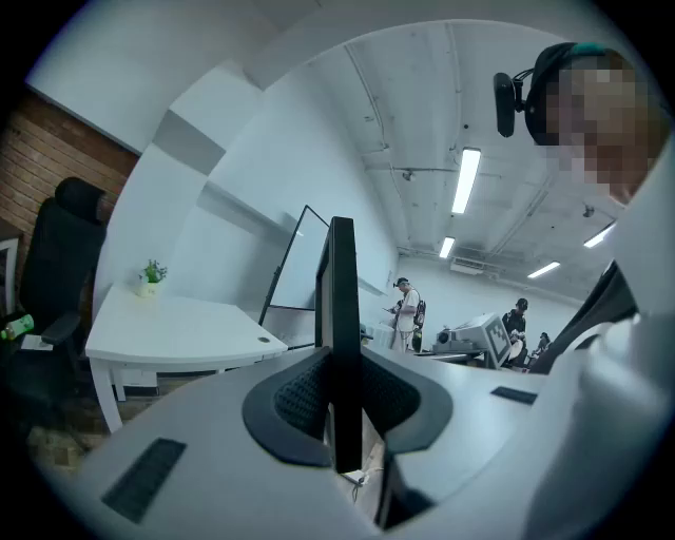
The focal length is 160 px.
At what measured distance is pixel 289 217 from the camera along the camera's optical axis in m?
1.335

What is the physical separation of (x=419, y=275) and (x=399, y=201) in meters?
2.778

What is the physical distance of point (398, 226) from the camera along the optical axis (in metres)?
3.651

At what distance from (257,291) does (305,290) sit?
44.3 cm

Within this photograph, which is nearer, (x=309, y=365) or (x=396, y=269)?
(x=309, y=365)

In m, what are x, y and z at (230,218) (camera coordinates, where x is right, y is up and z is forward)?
(-0.810, 0.374, 1.034)

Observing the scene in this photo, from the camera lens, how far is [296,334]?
1.917 m

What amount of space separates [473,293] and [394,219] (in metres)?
3.365

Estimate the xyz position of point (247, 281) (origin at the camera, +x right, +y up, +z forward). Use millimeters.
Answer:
(-784, -108, 1261)

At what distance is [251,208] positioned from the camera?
105.2cm

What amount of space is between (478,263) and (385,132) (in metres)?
4.256

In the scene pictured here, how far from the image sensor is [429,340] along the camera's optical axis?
4.006 metres

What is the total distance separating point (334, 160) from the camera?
164.4 centimetres

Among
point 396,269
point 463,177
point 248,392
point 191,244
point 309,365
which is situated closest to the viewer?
point 248,392

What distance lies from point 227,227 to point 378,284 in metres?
3.382

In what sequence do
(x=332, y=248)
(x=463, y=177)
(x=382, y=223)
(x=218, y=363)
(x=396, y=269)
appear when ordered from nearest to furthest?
(x=332, y=248) → (x=218, y=363) → (x=463, y=177) → (x=382, y=223) → (x=396, y=269)

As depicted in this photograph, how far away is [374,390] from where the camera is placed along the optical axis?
77 mm

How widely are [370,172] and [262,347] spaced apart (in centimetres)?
272.6

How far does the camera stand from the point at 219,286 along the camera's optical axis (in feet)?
3.491

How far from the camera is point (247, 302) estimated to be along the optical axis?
129.3cm

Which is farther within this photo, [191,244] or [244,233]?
[244,233]

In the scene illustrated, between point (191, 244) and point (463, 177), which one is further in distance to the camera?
point (463, 177)

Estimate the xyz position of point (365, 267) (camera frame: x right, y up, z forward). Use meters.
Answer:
(0.514, 0.023, 3.003)
